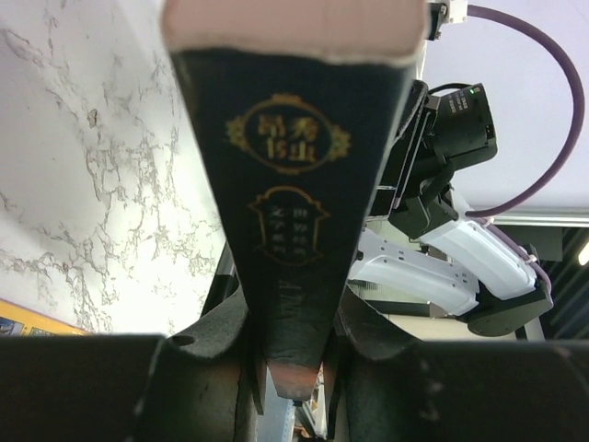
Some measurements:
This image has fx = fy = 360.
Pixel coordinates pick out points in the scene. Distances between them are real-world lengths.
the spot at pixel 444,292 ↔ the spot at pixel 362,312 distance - 45 centimeters.
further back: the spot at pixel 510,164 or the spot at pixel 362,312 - The spot at pixel 510,164.
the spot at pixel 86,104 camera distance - 22 centimeters.
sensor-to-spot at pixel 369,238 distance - 50 centimeters.
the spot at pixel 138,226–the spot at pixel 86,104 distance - 10 centimeters.
